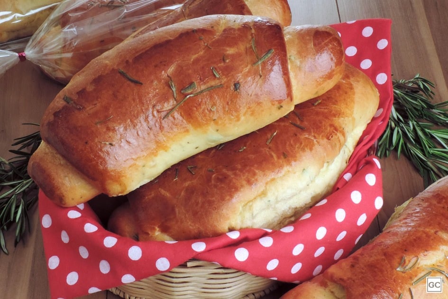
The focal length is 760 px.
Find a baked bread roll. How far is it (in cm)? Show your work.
Position in the image: (175, 100)
Opposite edges: (28, 164), (336, 34)
Span in pixels = √((336 - 28)² + (164 - 34)²) = 334 px
Actual span ≈ 24.0 cm
Depth = focal length · actual span / span in pixels = 760 · 24.0 / 334 = 54.6 cm
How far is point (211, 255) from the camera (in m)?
0.522
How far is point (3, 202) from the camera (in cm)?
64.3
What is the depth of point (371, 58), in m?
0.669
